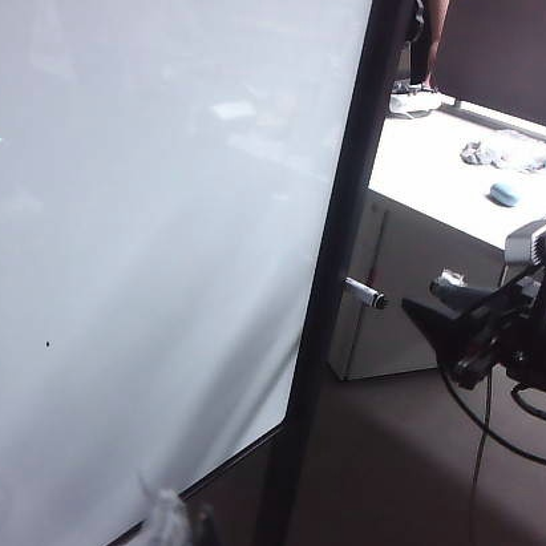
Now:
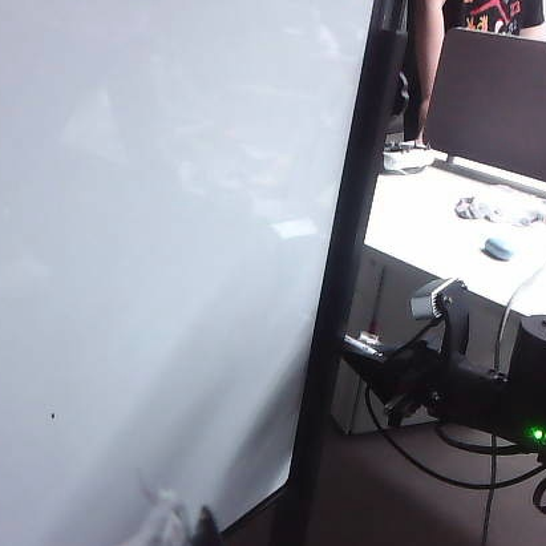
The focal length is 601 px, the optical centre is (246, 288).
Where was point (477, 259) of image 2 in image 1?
[482, 205]
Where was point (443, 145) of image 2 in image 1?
[450, 89]
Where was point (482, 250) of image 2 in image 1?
[488, 196]
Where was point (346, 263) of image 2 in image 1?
[348, 209]
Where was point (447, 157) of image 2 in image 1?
[454, 101]
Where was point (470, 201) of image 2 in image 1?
[477, 146]
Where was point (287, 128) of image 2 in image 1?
[291, 64]
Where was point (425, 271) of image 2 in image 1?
[428, 218]
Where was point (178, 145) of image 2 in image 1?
[176, 81]
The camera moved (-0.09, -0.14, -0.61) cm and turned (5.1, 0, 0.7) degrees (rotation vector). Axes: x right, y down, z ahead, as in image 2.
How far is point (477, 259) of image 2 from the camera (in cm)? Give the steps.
In image 1: (482, 205)
Lens distortion: small
Corrected for the turn = (482, 205) rotated by (-5.1, 0, -0.7) degrees = (479, 256)
Disparity in y = 256 - 259 = -3 px, too small to triangulate
Depth by eye ~ 116.2 cm
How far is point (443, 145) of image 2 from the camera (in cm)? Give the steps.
In image 1: (450, 89)
Lens distortion: small
Corrected for the turn = (450, 89) rotated by (-5.1, 0, -0.7) degrees = (443, 144)
Disparity in y = 144 - 145 = -1 px, too small to triangulate
Depth by eye ~ 179.6 cm
